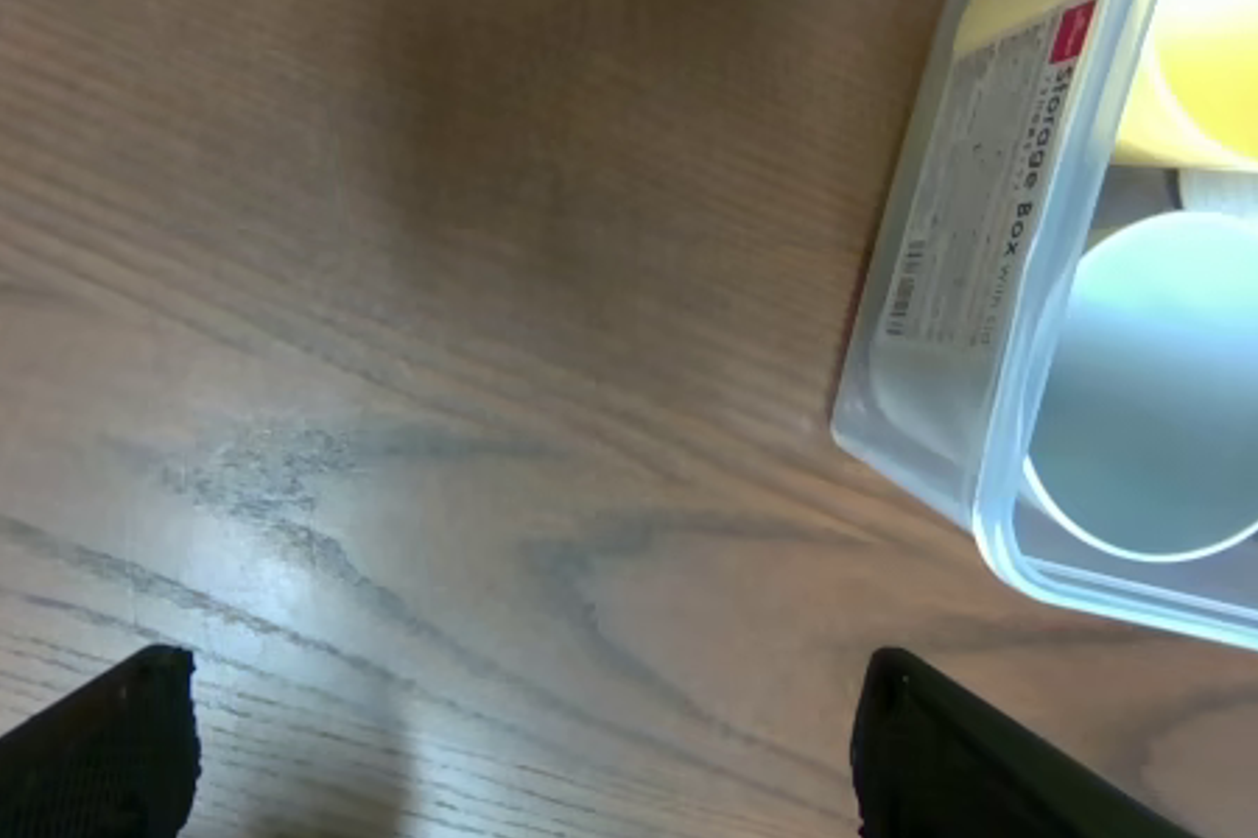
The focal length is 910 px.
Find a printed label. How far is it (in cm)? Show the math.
Position in the image: (999, 121)
Edges: (940, 343), (1024, 27)
Apparent size = √((1024 − 940)² + (343 − 27)²) = 327 px
Physical size ≈ 7.4 cm
Depth = focal length × physical size / apparent size = 910 × 7.4 / 327 = 20.6 cm
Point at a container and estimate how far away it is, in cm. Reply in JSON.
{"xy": [1005, 188], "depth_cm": 19.6}
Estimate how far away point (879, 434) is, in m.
0.241
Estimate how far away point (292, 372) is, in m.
0.259
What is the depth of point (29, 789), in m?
0.067
